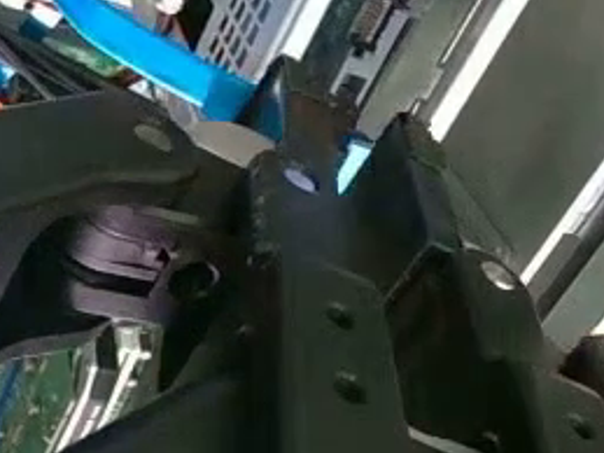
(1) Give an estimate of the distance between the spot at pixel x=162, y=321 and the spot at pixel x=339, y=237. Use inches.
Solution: 1.0
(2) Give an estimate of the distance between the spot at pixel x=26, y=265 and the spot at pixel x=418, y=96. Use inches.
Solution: 4.8
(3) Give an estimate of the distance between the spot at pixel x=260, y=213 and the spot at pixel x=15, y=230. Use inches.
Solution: 1.2
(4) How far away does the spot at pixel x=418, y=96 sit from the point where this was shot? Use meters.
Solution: 0.209
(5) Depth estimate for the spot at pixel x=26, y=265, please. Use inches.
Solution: 4.2
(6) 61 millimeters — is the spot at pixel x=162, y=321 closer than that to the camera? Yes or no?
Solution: no
